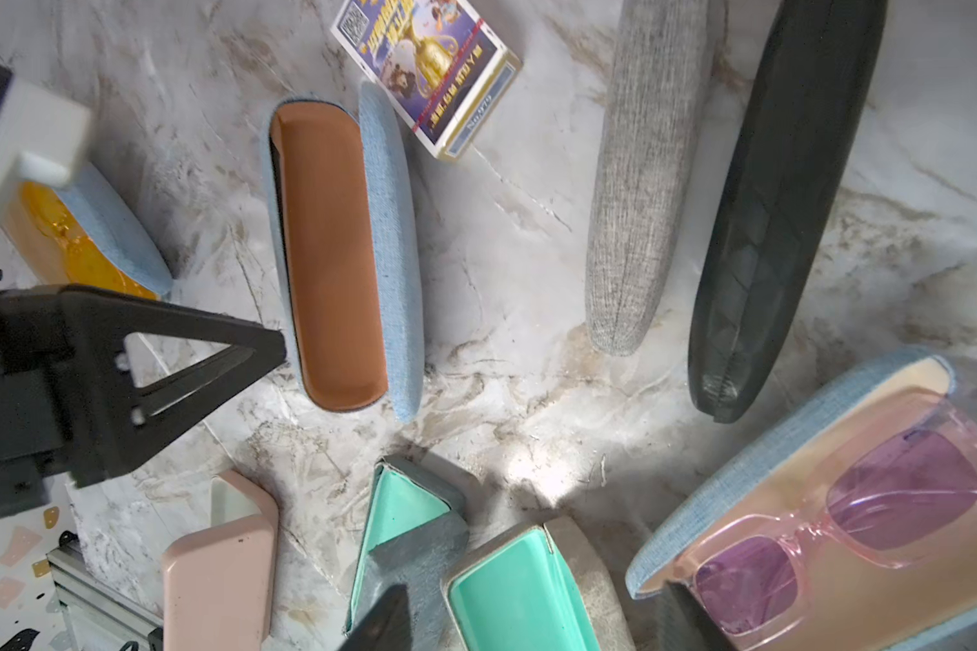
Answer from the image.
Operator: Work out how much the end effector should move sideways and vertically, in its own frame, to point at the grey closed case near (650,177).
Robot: The gripper should go 3.9 cm right and 7.3 cm up.
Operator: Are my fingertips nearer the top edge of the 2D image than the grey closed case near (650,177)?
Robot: No.
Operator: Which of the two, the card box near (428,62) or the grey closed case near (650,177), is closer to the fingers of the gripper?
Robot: Go with the grey closed case.
